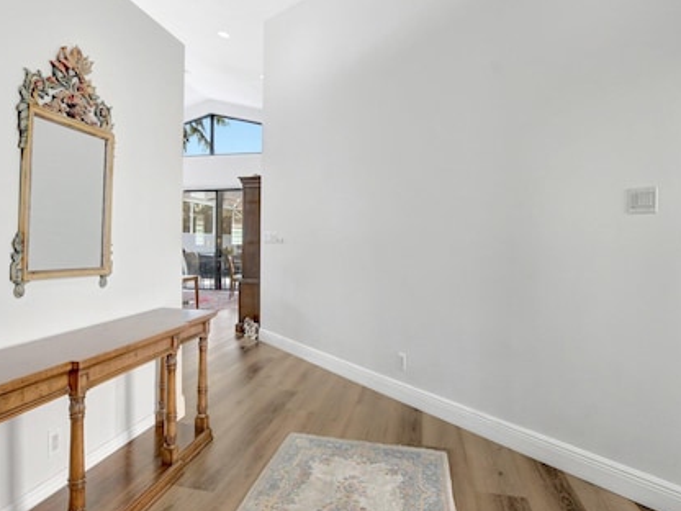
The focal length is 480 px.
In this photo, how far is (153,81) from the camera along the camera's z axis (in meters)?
2.82

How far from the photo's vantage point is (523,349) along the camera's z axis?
286 cm

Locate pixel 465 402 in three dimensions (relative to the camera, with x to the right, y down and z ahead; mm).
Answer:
(792, 943, 3211)

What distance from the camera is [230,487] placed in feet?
7.64

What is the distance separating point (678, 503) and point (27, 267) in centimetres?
300

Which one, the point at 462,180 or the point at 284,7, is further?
the point at 284,7

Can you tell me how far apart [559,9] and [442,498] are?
2.58 metres

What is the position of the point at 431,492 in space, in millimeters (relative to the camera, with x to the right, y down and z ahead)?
(420, 1126, 2368)

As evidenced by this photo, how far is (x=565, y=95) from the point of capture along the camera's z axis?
263 cm

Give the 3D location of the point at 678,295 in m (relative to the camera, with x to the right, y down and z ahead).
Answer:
(1.47, 0.17, 2.25)

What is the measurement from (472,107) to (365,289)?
1.64 metres

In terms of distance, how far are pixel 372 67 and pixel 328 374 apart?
266cm

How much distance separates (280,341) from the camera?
16.8ft

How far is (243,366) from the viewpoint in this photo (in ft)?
14.5

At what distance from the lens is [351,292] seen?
164 inches

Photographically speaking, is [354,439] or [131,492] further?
[354,439]

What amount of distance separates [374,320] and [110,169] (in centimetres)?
233

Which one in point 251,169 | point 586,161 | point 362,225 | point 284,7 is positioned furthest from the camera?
point 251,169

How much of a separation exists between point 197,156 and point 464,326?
8567mm

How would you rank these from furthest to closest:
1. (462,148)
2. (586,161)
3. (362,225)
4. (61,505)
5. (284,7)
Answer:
(284,7)
(362,225)
(462,148)
(586,161)
(61,505)

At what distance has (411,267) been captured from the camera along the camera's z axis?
357 cm

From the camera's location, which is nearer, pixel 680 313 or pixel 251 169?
pixel 680 313

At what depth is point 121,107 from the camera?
2.55 metres
